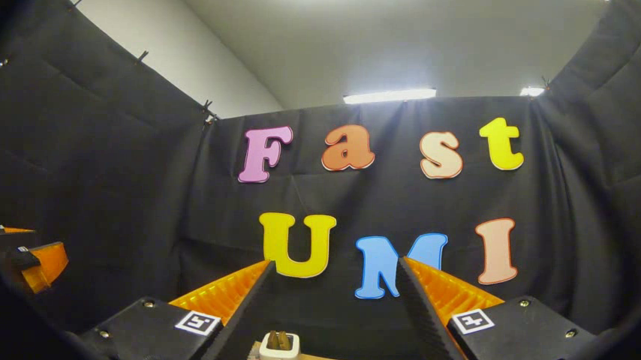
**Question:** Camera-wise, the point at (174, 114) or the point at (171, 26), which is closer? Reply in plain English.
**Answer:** The closer one is the point at (174, 114).

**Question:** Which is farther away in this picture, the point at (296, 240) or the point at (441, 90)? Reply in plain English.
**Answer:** The point at (441, 90) is more distant.

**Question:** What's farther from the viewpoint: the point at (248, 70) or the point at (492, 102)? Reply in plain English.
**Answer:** The point at (248, 70) is deeper.

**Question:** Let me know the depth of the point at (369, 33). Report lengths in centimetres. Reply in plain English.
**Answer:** The point at (369, 33) sits about 184 centimetres away.

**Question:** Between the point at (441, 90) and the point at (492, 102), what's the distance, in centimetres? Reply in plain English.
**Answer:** Roughly 181 centimetres in a straight line.

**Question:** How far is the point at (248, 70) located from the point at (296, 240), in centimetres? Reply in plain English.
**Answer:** Best guess: 249 centimetres.

